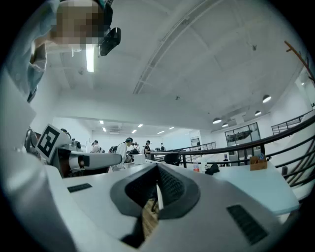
Q: Looking at this photo, what's the depth of pixel (177, 90) (meters)? Number only.
A: 3.29
Q: Tell me the depth offset from pixel (196, 60) to pixel (148, 100). In meters, please. Number only.
A: 1.40
Q: need distance pixel (174, 66) to the umbrella at (213, 169)
In meters, please. Number only.
A: 3.05
Q: how far away is the umbrella at (213, 169) from the camera in this shot
In meters, please. Number only.
A: 0.77
Q: Pixel (157, 92) further away than pixel (145, 137)? Return a boolean.
A: False
Q: Depth of pixel (98, 113) from the viewer (meters)? Number only.
A: 2.31
Q: Can you measure pixel (145, 137) to pixel (98, 113) (meters)? Number only.
A: 5.15
Q: Range to pixel (174, 66) (meters)? Number only.
A: 2.20
